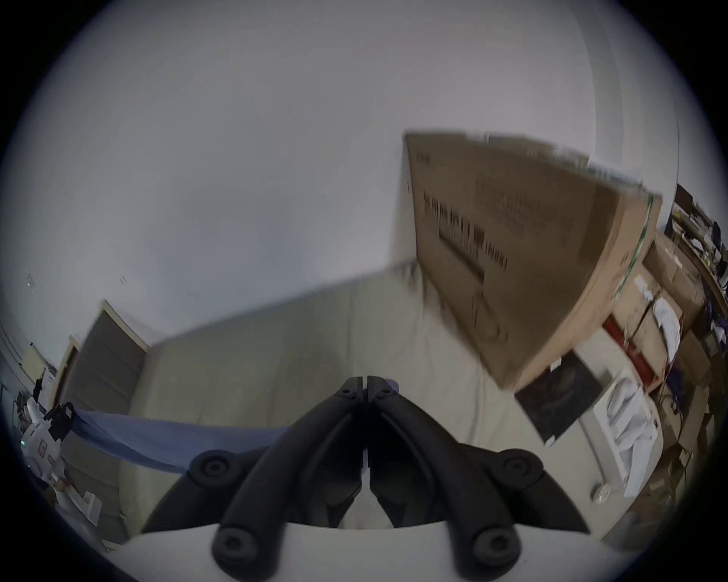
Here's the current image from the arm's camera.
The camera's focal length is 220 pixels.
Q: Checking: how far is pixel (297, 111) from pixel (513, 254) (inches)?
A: 24.8 inches
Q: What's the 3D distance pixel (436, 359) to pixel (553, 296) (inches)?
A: 13.5 inches
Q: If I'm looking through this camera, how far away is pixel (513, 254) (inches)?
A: 11.9 inches
